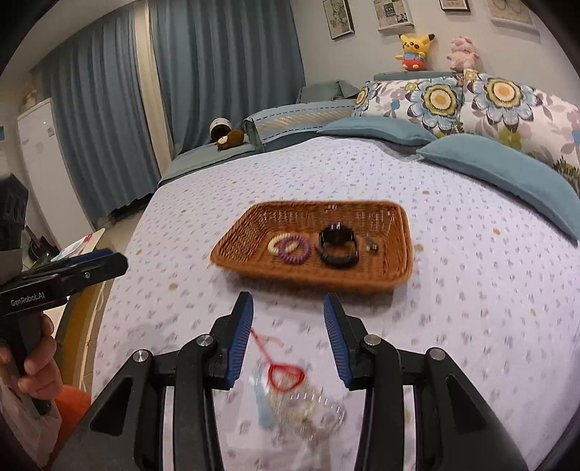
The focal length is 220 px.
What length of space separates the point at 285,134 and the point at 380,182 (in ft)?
2.459

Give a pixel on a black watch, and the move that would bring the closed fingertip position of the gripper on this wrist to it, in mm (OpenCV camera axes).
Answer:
(337,246), offset (75, -28, 217)

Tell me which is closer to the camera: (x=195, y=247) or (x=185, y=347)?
(x=185, y=347)

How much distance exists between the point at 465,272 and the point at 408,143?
23.00 inches

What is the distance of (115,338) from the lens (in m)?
0.259

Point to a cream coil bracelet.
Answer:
(273, 244)

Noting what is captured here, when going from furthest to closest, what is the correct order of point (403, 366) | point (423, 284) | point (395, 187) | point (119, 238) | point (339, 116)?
point (119, 238)
point (339, 116)
point (395, 187)
point (423, 284)
point (403, 366)

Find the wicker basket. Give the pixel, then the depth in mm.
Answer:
[254,224], 428 mm

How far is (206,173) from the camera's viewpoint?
3.177 feet

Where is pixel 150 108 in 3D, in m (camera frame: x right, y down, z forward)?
(-1.347, -1.298, 1.574)

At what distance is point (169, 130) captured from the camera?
1823 mm

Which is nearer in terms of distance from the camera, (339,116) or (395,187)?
(395,187)

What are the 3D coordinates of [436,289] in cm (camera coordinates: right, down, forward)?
(20.8, 6.8, 25.9)

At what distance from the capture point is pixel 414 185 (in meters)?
0.541

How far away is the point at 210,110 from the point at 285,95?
84.4 cm

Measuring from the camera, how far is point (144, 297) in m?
0.336

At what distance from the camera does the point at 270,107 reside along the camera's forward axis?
6.982 feet

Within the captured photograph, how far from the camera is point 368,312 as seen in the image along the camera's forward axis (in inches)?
10.35

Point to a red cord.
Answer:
(285, 375)

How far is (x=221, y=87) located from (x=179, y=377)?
250.9 cm

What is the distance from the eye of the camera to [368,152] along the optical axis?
78.3 cm

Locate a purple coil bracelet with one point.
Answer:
(294, 250)
